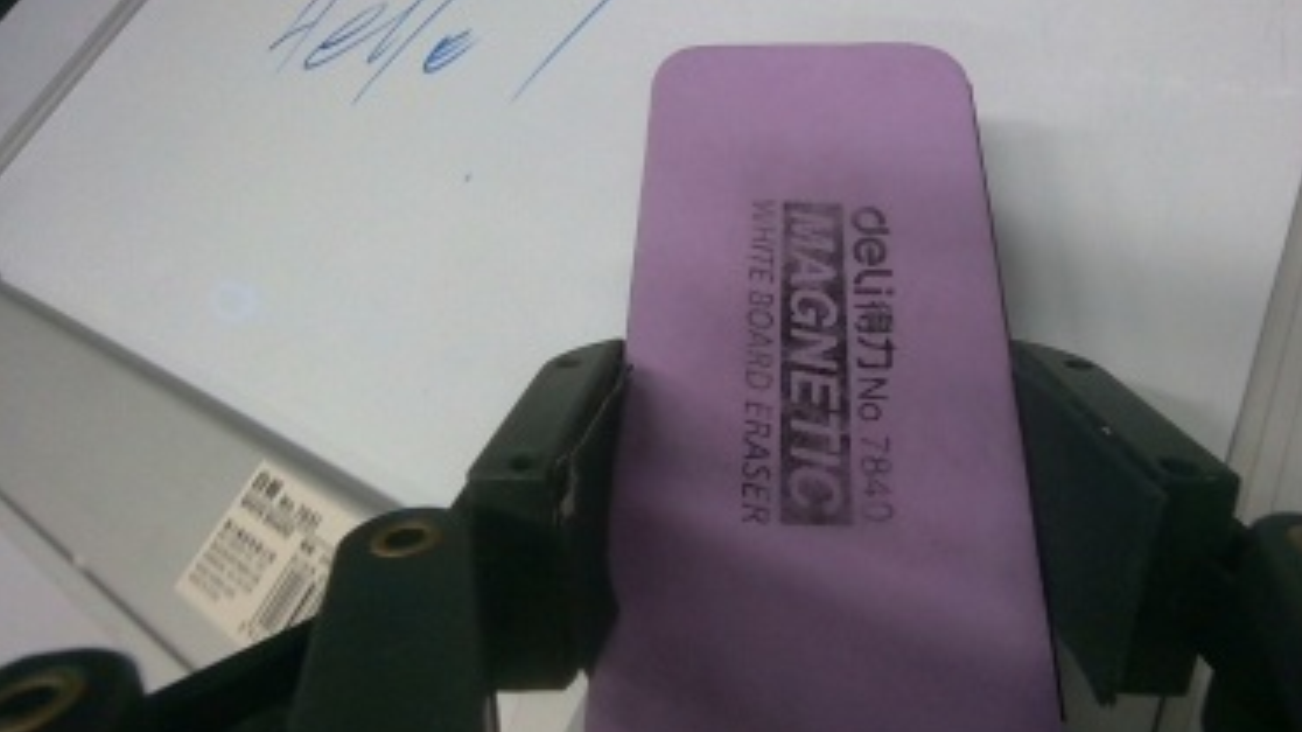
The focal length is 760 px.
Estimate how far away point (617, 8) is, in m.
0.205
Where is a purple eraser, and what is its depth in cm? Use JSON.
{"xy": [820, 415], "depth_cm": 8.6}
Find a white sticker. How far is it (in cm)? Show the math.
Position in the image: (267, 548)
Edge pixels: (222, 628), (318, 491)
Apparent span = √((318 - 222)² + (628 - 491)²) = 167 px
True span ≈ 3.3 cm
Distance = focal length · true span / apparent span = 760 · 3.3 / 167 = 15.0 cm
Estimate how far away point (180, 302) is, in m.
0.223
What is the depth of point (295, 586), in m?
0.151
